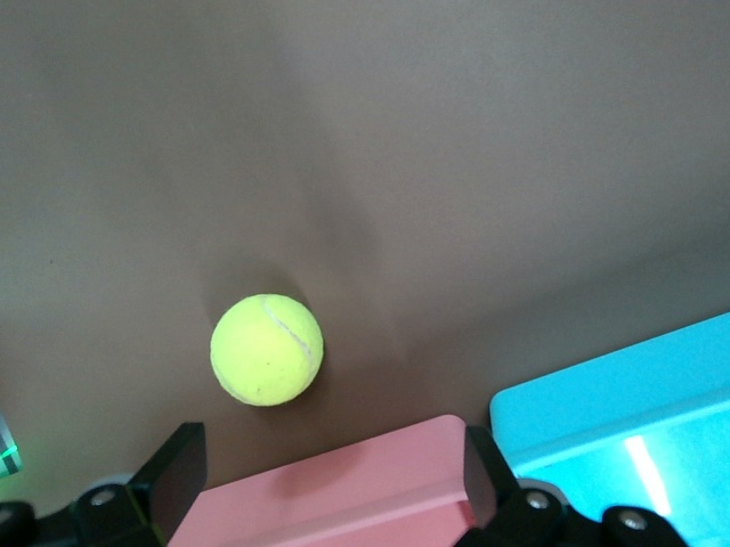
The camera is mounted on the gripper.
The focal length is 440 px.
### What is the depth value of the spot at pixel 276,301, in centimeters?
about 26.2 centimeters

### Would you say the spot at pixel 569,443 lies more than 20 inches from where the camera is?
nope

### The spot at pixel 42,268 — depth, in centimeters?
about 31.0 centimeters

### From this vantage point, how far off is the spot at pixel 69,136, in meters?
about 0.291 meters

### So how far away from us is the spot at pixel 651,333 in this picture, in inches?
about 10.3 inches

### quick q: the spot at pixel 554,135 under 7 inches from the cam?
nope

